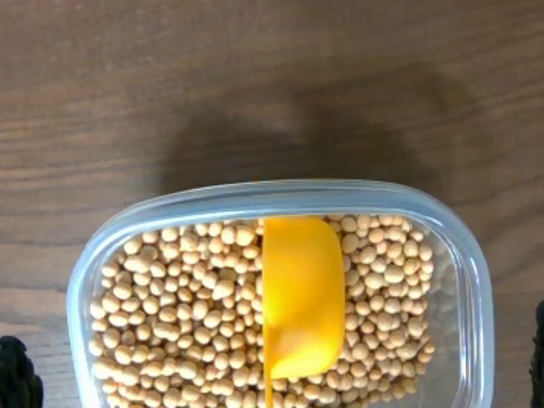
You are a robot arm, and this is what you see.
### How far is the scoop located at <304, 301> laterally from where the fingertips are in mm?
14 mm right

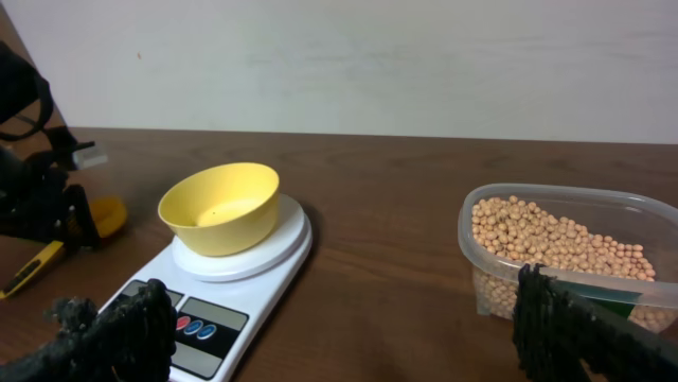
### How far is the blue button located at <208, 330> laterally from where the fingertips are in mm?
103 mm left

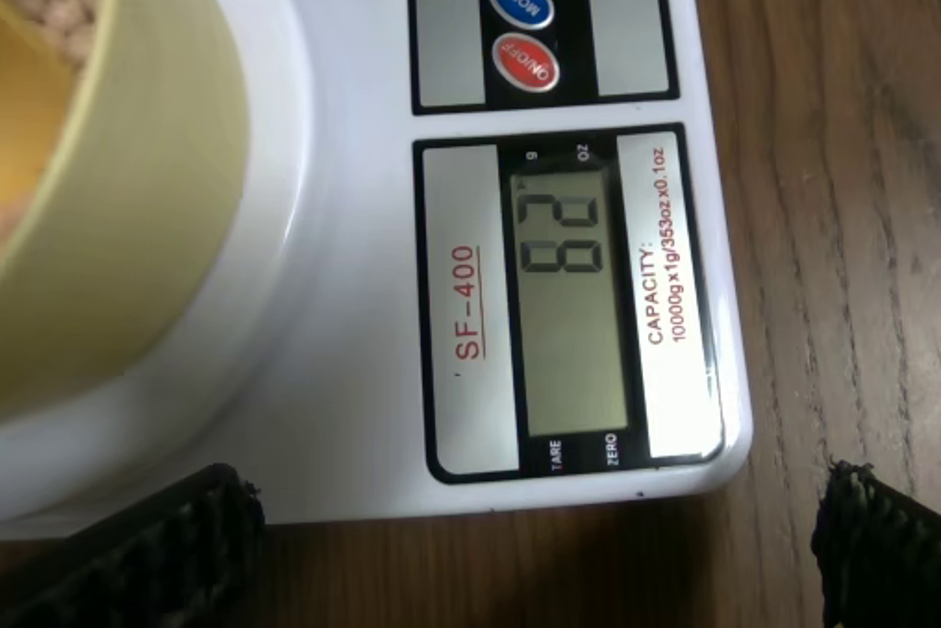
### How far is the yellow scoop located at <10, 80> laterally from where the fingertips are in mm?
96 mm left

